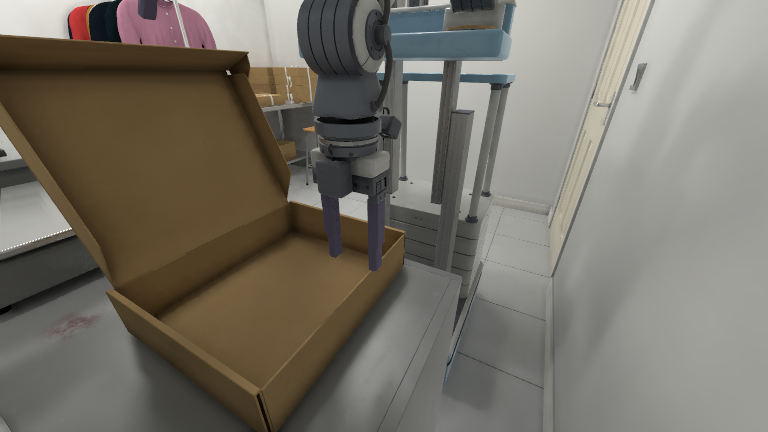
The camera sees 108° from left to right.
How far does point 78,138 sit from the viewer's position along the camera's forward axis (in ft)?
1.266

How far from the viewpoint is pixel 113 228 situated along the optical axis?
0.400 meters

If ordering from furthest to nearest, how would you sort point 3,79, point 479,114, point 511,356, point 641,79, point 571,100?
point 479,114 → point 571,100 → point 511,356 → point 641,79 → point 3,79

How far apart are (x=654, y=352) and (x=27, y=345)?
1002mm

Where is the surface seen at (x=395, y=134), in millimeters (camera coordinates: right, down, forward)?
(15, -104, 358)

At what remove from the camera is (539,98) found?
224.0 cm

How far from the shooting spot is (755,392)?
310mm

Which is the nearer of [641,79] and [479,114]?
[641,79]

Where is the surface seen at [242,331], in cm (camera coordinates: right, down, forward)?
(-21.2, 17.3, 42.2)

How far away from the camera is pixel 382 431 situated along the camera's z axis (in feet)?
1.018

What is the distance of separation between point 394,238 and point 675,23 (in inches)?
40.38

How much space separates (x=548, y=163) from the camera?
94.21 inches

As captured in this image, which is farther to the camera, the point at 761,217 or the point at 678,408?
the point at 678,408

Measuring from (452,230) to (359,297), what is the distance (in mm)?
704

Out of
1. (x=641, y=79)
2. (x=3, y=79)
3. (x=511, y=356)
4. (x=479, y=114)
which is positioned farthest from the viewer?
(x=479, y=114)

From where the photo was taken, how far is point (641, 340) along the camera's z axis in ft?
1.838

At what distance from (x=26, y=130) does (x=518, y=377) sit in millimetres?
1543

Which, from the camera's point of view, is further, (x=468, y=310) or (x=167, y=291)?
(x=468, y=310)

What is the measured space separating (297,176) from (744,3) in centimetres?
335.7

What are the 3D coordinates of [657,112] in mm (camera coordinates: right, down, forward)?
(742, -281, 764)

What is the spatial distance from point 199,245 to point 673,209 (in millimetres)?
905

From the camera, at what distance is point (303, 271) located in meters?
0.549

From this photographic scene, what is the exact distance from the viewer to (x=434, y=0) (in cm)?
230.7
